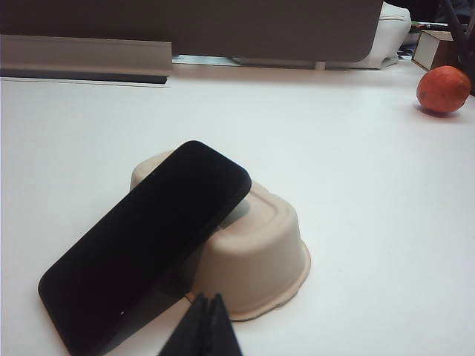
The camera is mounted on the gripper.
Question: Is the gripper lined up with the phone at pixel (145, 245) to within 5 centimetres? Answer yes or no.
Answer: No.

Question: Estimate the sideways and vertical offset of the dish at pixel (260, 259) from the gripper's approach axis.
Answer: You'd move 19 millimetres to the right and 89 millimetres down.

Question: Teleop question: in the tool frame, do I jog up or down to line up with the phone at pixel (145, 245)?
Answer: You'd move down.

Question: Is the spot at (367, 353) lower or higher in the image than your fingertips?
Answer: The spot at (367, 353) is lower in the image.

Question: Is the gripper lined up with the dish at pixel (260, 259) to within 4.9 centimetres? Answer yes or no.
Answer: No.

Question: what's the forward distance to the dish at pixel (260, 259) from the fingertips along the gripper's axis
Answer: Something like 107 millimetres.

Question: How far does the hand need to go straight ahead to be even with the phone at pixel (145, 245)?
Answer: About 112 millimetres, forward only.

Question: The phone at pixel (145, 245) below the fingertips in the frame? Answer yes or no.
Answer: No.

